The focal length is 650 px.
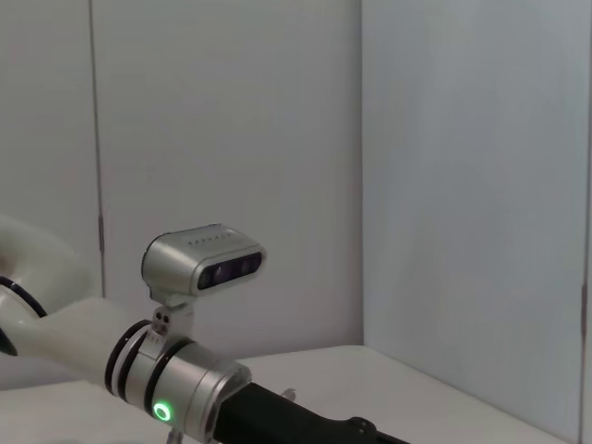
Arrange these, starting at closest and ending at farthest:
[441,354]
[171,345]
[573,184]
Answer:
[171,345] → [573,184] → [441,354]

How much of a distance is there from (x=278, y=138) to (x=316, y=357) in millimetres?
305

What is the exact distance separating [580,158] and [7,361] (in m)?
0.65

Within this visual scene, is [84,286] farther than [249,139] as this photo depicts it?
No

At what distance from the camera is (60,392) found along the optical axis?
753 millimetres

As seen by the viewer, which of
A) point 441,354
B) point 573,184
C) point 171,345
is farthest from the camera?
point 441,354

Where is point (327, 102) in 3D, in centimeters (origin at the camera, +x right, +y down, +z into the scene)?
(4.4, -16.7, 91.8)

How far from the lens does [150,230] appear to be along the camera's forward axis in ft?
2.72

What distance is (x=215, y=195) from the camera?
0.86m

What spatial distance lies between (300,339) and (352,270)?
12.7 cm

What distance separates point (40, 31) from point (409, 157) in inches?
18.16

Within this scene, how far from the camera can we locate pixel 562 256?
634 millimetres

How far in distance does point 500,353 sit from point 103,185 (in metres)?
0.50

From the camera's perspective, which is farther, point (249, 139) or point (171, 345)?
point (249, 139)

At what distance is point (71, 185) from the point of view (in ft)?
2.55

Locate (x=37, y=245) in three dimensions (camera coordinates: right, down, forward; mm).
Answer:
(-194, 18, 495)

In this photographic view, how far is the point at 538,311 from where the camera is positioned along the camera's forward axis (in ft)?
2.17

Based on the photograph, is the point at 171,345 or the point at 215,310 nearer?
the point at 171,345

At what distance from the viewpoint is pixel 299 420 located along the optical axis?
0.42m

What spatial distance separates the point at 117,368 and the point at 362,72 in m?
0.61

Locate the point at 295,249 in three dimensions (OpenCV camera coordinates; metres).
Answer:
(-0.001, 0.039, 0.921)

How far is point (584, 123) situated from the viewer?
606 mm

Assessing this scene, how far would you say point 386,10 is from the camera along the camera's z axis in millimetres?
873
